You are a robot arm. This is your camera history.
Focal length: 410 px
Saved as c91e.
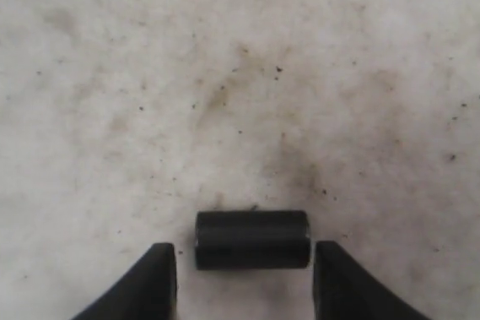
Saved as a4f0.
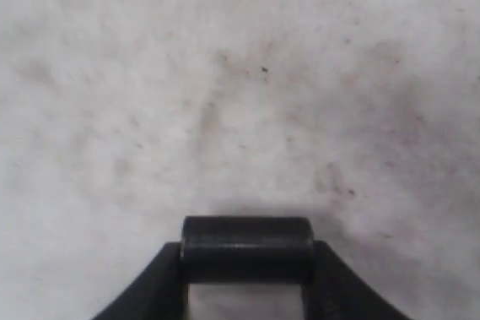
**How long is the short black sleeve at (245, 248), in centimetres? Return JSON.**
{"answer_cm": 3.4}

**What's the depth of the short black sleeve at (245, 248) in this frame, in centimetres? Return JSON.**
{"answer_cm": 10.7}

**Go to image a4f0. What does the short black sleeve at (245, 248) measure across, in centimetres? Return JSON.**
{"answer_cm": 1.7}

